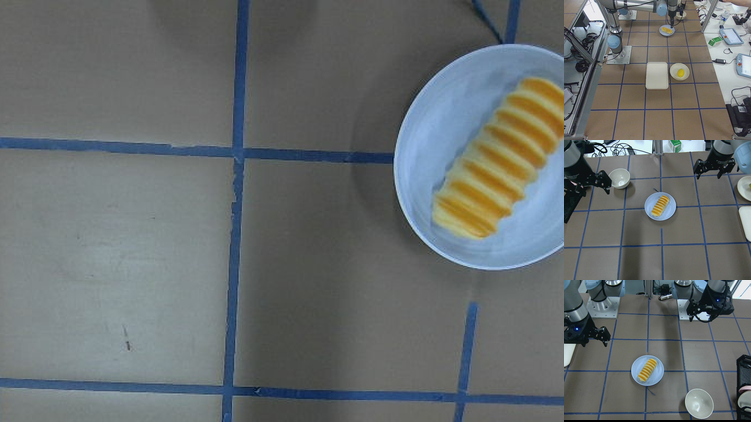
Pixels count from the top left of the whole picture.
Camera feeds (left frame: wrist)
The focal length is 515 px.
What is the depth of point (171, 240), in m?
0.500
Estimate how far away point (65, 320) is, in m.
0.517
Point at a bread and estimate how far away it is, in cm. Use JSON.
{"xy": [502, 157], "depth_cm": 45.7}
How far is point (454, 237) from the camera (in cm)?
50.7
